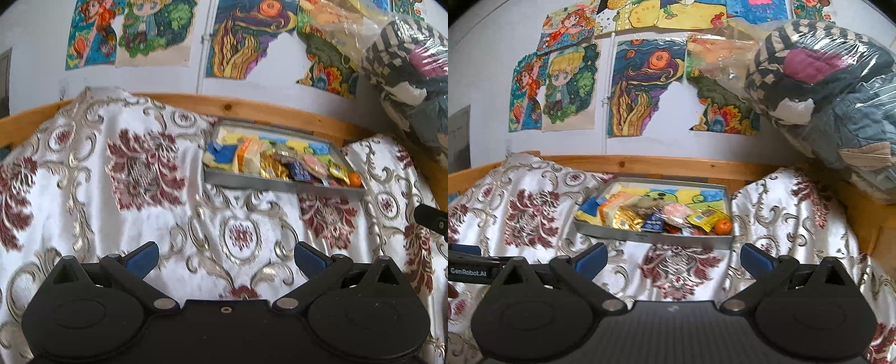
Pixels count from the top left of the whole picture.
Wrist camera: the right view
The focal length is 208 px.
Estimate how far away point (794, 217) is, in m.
0.356
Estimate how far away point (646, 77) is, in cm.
62.0
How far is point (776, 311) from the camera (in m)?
0.048
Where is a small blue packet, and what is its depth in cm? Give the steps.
Position in the image: (654, 223)
Opposite edges: (644, 221), (664, 222)
Span in pixels = √((664 − 644)² + (222 − 221)²) = 20 px
True span ≈ 4.0 cm
Depth = focal length × true span ÷ span in pixels = 208 × 4.0 ÷ 20 = 41.6 cm
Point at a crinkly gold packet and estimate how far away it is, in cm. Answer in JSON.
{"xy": [627, 220], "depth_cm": 42.4}
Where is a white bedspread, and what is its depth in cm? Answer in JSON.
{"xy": [672, 280], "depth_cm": 33.4}
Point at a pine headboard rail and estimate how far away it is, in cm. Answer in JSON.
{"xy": [672, 164], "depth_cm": 62.3}
